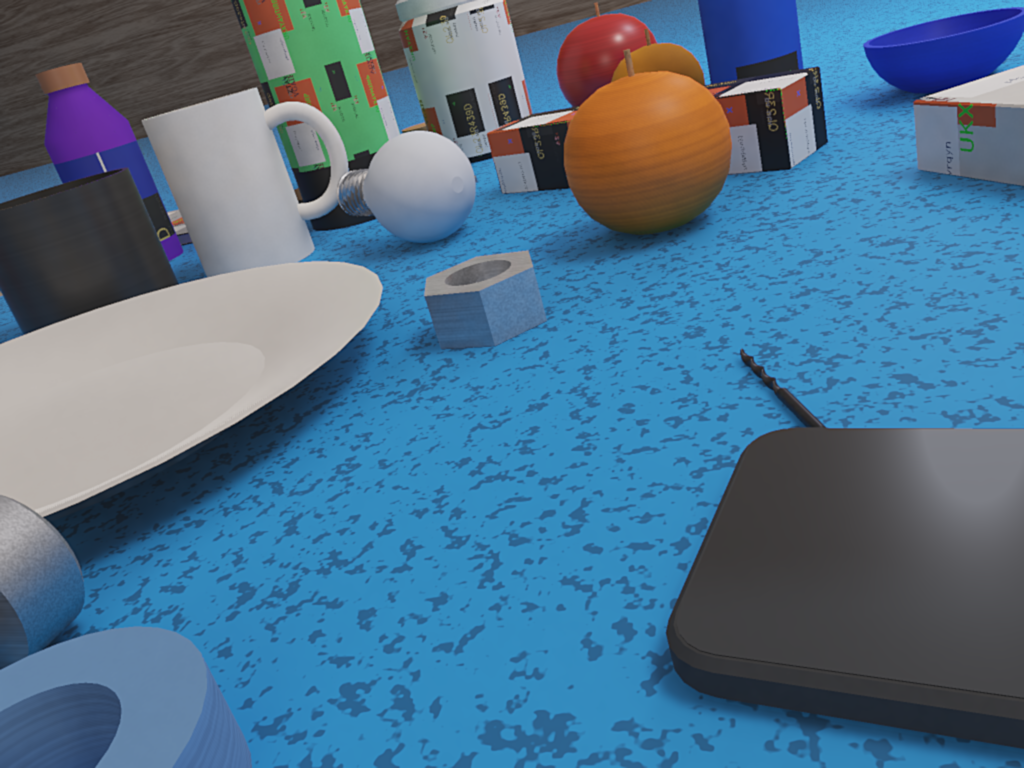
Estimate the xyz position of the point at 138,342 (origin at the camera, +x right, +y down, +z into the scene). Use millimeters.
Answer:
(-170, -19, 388)

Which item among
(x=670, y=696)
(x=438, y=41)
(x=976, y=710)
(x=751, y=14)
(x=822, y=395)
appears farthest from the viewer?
(x=438, y=41)

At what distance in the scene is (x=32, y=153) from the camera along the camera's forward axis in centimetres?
378.0

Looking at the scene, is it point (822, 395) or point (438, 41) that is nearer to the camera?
point (822, 395)

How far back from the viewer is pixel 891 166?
0.360 meters

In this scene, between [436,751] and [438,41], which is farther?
[438,41]

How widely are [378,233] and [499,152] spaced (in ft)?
0.285

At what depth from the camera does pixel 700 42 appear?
1.078m

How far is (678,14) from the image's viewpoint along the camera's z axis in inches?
68.76

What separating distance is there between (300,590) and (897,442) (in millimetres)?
126

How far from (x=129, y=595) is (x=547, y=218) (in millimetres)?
291

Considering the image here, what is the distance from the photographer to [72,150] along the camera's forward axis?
22.43 inches

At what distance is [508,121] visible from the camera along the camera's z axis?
649mm

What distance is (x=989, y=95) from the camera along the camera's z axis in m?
0.308

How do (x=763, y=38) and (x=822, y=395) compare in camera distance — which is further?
(x=763, y=38)

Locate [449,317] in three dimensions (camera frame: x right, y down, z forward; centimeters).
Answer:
(-2.1, -2.3, 29.0)

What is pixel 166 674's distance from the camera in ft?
0.450

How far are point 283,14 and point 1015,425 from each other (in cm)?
46.5

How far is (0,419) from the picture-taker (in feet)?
1.136

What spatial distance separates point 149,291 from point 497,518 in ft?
1.117

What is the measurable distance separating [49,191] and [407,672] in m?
0.449

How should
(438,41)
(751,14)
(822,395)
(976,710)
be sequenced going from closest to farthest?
1. (976,710)
2. (822,395)
3. (751,14)
4. (438,41)

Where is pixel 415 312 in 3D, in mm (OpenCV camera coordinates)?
(-39, -29, 347)
